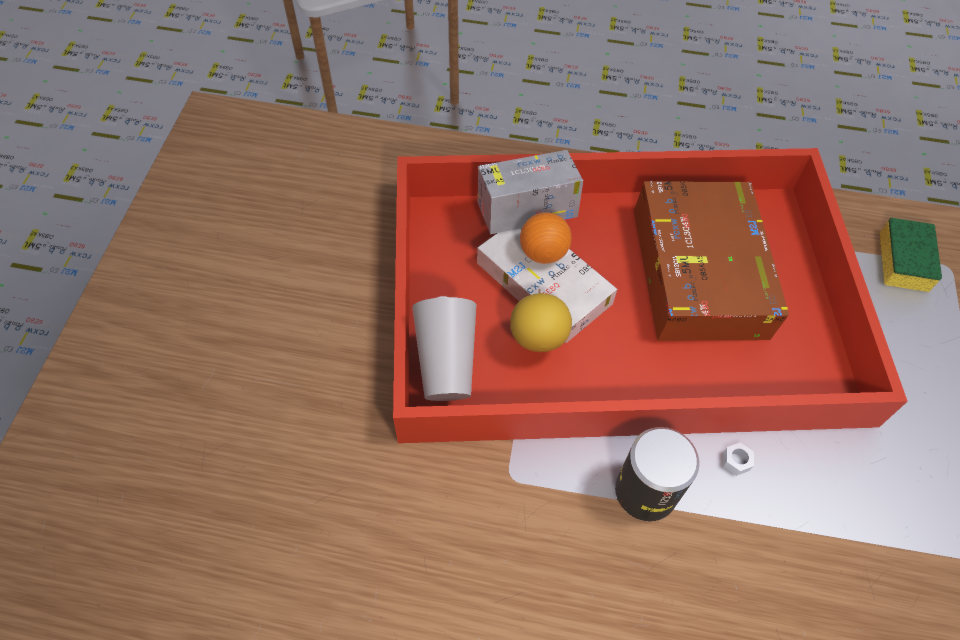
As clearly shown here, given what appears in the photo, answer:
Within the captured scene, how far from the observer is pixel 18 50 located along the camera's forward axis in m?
2.553

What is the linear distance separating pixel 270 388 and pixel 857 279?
0.763m

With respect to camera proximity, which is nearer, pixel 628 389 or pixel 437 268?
pixel 628 389

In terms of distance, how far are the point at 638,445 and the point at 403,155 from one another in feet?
1.978

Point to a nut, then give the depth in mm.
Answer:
[743,453], 961 mm

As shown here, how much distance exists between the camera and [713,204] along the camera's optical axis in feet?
3.561

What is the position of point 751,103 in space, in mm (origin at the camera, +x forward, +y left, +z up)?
(2478, -848, 676)

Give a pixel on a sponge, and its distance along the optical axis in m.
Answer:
(910,254), 1.089 m

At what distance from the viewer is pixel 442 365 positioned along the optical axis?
914mm

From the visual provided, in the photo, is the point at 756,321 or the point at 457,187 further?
the point at 457,187

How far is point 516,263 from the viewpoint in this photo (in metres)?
1.063

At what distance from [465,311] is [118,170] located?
1.759m

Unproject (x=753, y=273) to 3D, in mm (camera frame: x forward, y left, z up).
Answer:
(1028, -354, 60)

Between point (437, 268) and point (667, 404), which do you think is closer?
point (667, 404)

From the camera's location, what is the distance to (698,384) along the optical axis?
3.332 feet

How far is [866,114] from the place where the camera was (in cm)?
246.1

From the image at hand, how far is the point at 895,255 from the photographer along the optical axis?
1.087 m

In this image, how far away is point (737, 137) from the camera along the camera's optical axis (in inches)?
94.55

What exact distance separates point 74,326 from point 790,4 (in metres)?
2.571
